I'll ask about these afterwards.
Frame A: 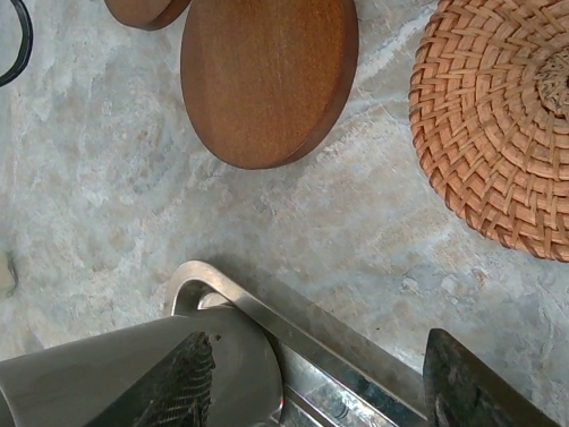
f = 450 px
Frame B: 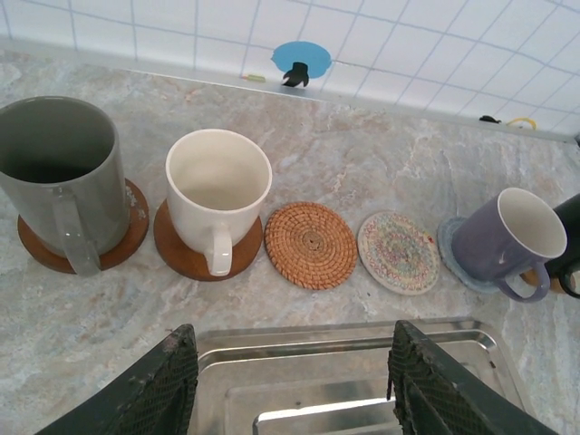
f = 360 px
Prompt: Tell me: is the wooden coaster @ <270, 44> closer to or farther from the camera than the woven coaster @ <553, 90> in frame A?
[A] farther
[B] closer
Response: [A] farther

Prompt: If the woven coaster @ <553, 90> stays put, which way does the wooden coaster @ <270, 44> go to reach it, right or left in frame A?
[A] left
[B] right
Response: [B] right

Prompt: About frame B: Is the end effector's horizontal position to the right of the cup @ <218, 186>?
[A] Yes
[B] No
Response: [A] Yes

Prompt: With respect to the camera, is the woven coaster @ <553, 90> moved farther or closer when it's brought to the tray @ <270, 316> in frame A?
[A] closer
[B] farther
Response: [B] farther

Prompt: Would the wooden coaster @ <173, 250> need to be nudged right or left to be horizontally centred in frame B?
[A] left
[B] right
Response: [B] right

